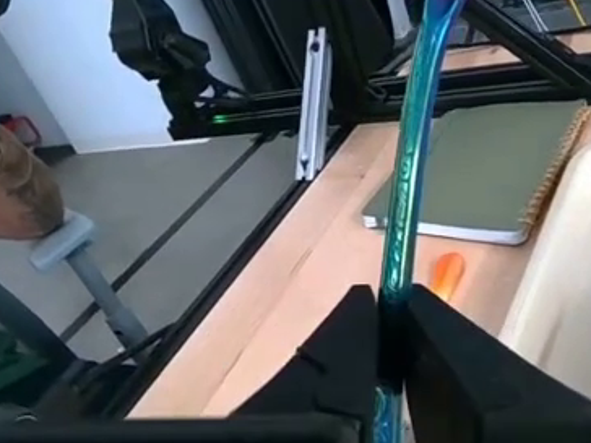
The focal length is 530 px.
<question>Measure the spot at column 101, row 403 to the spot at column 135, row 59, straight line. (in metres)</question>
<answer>roughly 0.419 m</answer>
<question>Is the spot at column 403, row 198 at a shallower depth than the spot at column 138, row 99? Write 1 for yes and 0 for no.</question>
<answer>1</answer>
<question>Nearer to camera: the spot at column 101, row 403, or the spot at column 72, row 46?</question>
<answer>the spot at column 101, row 403</answer>
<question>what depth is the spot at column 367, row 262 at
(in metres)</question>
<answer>roughly 0.363 m</answer>
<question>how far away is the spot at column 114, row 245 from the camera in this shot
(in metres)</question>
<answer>roughly 2.056 m</answer>
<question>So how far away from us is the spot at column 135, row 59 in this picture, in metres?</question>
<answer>roughly 0.613 m</answer>
